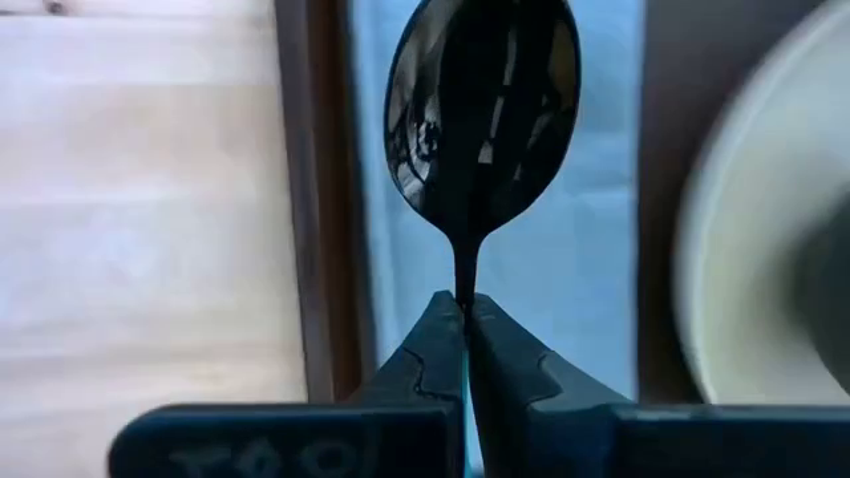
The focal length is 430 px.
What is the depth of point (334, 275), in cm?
17.5
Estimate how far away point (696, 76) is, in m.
0.201
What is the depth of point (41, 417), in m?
0.173
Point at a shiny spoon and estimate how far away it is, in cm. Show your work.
Location: (482, 88)
Edges: (387, 157), (562, 157)
Size in the image = 562 - 387 = 175 px
Actual size ≈ 3.7 cm
Distance = focal length * actual size / size in the image = 430 * 3.7 / 175 = 9.1 cm
